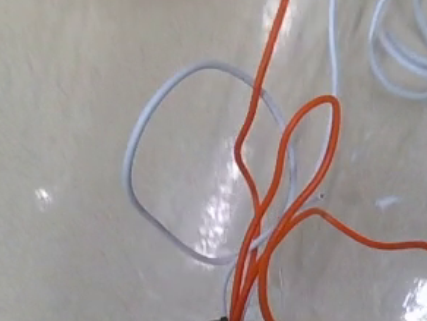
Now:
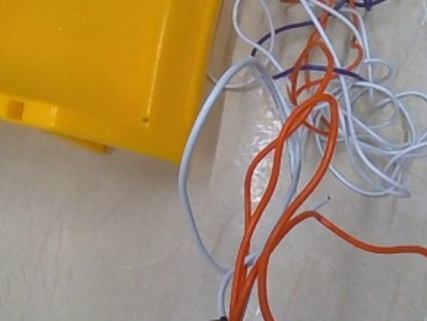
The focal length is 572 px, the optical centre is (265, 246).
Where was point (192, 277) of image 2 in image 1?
[268, 99]
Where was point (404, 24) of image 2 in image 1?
out of view
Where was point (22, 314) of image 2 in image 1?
[28, 121]
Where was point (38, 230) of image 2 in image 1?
[54, 3]
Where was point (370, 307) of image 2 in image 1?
out of view
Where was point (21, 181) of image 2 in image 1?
out of view
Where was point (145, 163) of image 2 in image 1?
out of view
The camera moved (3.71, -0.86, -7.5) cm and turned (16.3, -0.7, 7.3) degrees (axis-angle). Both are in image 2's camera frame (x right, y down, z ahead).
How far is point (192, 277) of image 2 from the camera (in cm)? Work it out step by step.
Same point in image 1: (268, 99)
Lens distortion: small
Without the rotation = (268, 99) rotated by (-16.3, 0.7, -7.3) degrees = (267, 265)
Disparity in x = 267 − 192 = 75 px
Pixels from centre = 267 − 265 = 2 px
Depth = (focal length × move right − pixels from centre × move ahead) ÷ disparity = (572 × 3.71 − 2 × (-7.5)) ÷ 75 = (2122.12 − (-15)) ÷ 75 = 2137.12 ÷ 75 = 28.5 cm
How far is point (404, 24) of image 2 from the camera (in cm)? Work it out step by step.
Same point in image 1: out of view, so can't triangulate
Depth by eye ≈ 27.4 cm
